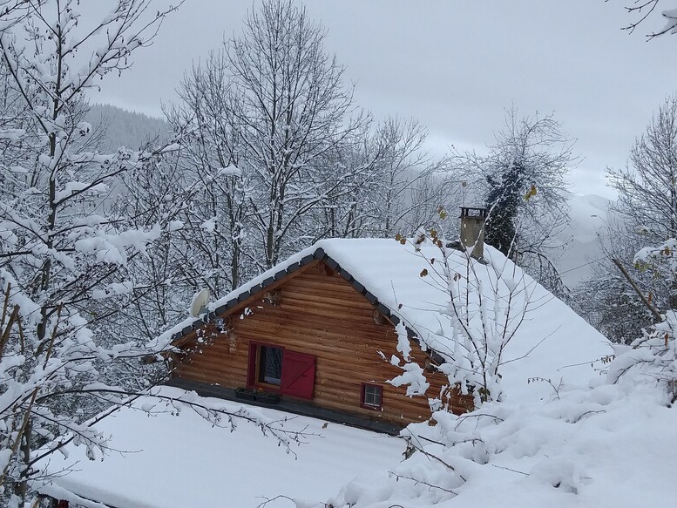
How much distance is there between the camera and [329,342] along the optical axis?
387 inches

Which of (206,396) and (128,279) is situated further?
(128,279)

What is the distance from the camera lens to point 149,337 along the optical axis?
1616 centimetres

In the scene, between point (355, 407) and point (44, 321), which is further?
point (355, 407)

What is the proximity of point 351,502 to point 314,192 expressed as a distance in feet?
48.5

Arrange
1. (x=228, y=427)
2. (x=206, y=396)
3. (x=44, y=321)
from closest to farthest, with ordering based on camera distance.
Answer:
(x=44, y=321), (x=228, y=427), (x=206, y=396)

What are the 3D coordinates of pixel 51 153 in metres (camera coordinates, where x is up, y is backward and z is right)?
(1.15, -7.09, -3.28)

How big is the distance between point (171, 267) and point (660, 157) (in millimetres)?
16318

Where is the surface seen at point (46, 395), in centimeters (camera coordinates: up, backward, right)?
(-99, -432, -203)

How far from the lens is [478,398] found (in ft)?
18.2

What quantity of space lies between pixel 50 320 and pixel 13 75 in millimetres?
2745

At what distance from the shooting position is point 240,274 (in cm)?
1907

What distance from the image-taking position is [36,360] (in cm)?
488

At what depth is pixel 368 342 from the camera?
9.51 meters

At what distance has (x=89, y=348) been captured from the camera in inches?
205

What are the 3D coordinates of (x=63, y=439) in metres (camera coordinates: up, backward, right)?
(-2.01, -6.65, -2.96)

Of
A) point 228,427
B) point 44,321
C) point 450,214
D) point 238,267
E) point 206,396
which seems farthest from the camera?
point 450,214

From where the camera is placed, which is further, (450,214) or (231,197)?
(450,214)

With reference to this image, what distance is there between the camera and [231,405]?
10.1 meters

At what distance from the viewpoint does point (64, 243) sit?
20.2 feet

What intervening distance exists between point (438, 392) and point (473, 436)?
19.6ft

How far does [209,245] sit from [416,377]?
44.6 ft

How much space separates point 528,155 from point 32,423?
19.1m
